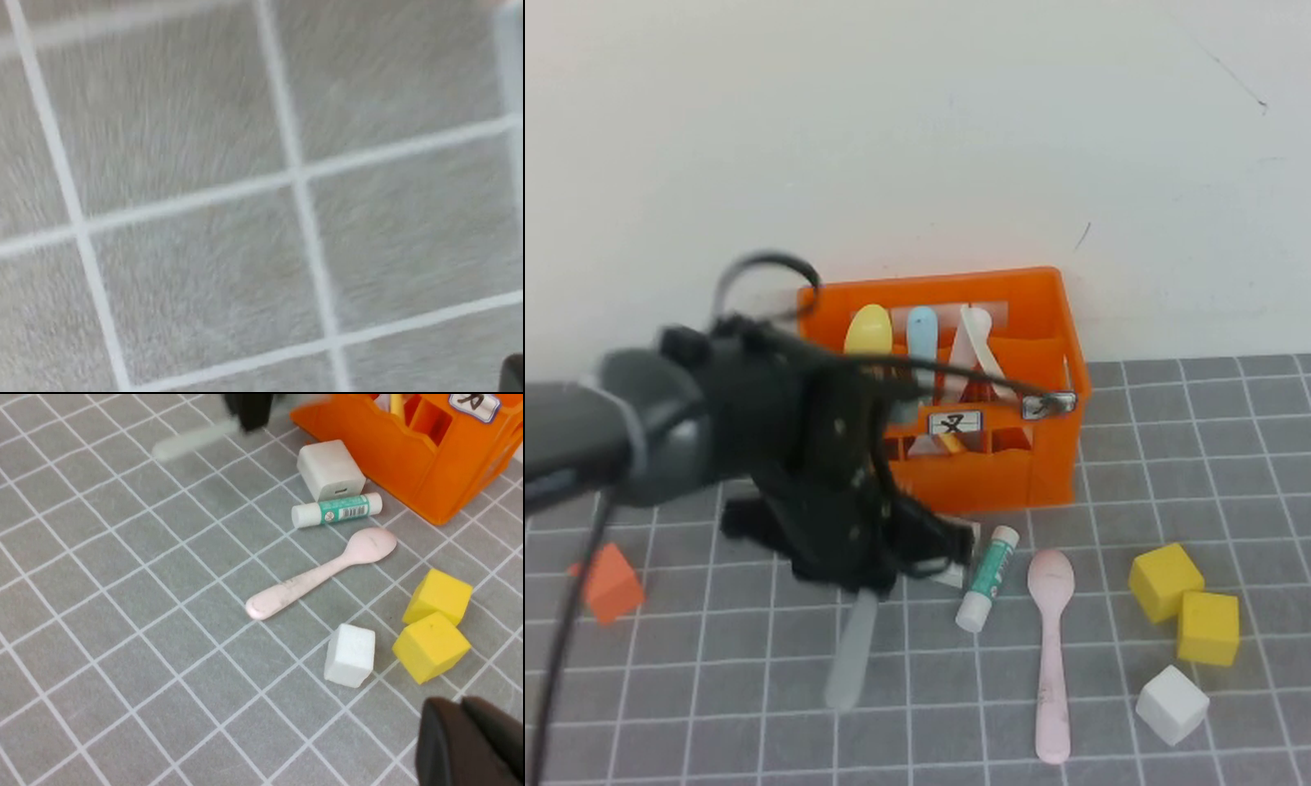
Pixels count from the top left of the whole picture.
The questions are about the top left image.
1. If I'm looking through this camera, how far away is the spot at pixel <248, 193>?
I'd estimate 21.4 cm.
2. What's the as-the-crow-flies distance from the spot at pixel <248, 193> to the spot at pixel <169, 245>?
It comes to 2.4 cm.
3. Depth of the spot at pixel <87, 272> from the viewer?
Roughly 21.5 cm from the viewpoint.
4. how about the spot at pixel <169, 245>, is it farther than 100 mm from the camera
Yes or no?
yes
